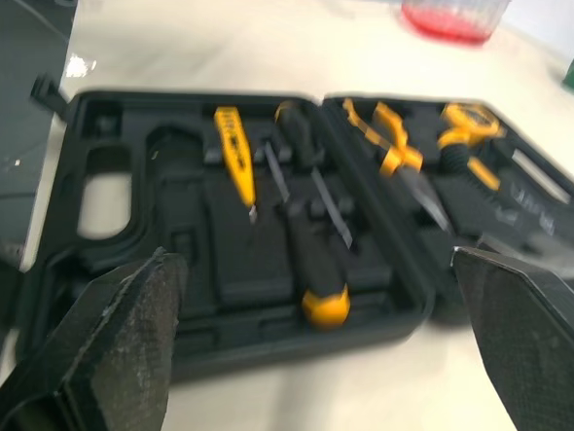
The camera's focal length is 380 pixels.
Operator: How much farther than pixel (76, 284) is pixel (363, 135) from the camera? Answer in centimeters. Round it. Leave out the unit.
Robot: 12
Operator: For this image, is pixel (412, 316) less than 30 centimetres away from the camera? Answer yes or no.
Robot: yes
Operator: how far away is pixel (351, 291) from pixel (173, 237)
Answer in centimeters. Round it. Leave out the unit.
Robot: 11
